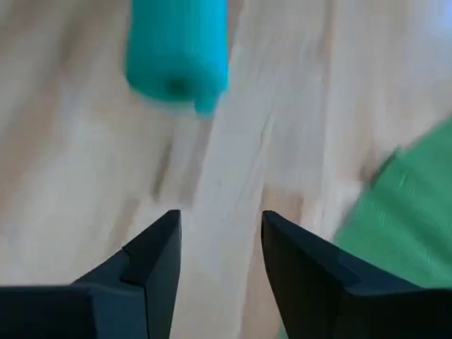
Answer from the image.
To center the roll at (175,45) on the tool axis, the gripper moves 2 centimetres left and 6 centimetres up.
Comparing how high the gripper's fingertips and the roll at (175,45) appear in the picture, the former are lower.
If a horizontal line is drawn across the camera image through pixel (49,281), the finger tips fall above it.
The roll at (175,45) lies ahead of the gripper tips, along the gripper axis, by 4 centimetres.
